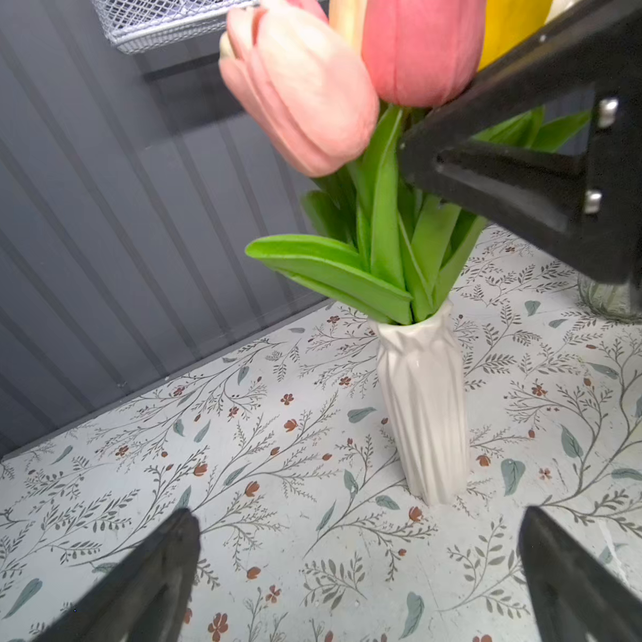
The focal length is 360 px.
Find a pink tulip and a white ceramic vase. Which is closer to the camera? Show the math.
Pink tulip: at (421, 36), depth ≈ 9.7 cm
White ceramic vase: at (421, 353), depth ≈ 21.9 cm
Compare the depths: 9.7 < 21.9
Closer: pink tulip
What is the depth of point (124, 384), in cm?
54.7
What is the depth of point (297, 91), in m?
0.100
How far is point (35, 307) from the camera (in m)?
0.456
